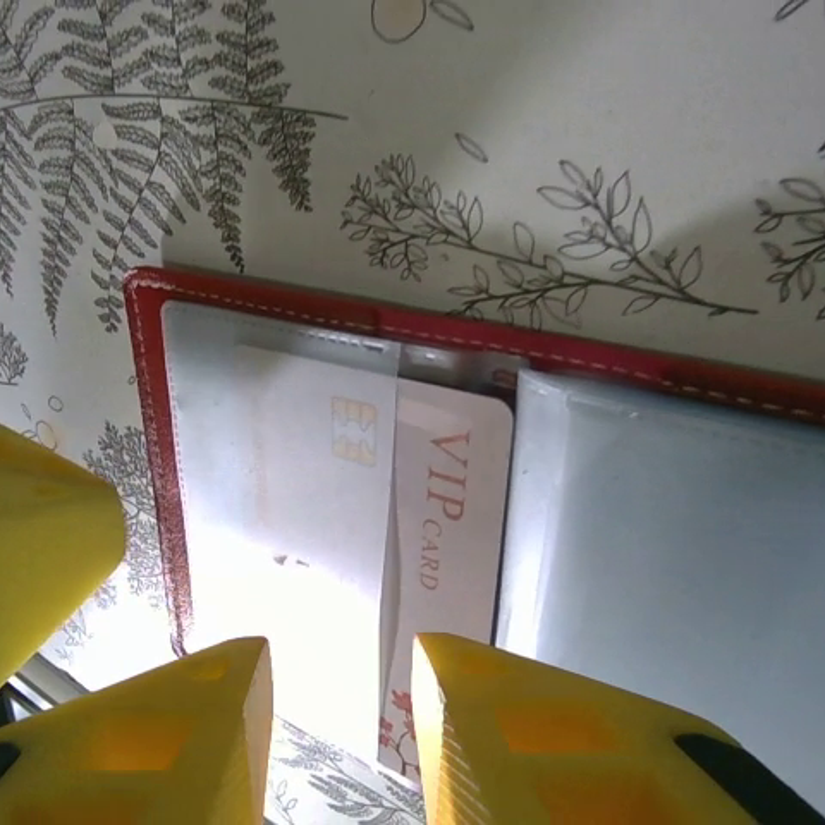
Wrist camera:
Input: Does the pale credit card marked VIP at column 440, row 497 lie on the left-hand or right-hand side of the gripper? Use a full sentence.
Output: Horizontally, the pale credit card marked VIP at column 440, row 497 is offset from the gripper to the right.
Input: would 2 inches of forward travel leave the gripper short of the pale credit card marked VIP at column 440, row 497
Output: no
